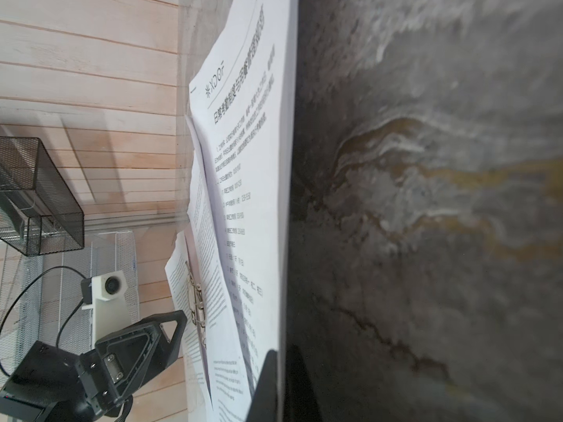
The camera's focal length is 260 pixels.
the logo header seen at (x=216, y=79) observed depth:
194 millimeters.
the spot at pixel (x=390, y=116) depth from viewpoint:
64 millimeters.
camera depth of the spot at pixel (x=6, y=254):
671 millimeters.
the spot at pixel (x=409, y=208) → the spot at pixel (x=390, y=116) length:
21 millimeters.
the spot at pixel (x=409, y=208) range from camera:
62 millimeters.
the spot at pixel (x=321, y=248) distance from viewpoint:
97 millimeters.
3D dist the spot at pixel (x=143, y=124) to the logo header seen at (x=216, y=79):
495 millimeters.
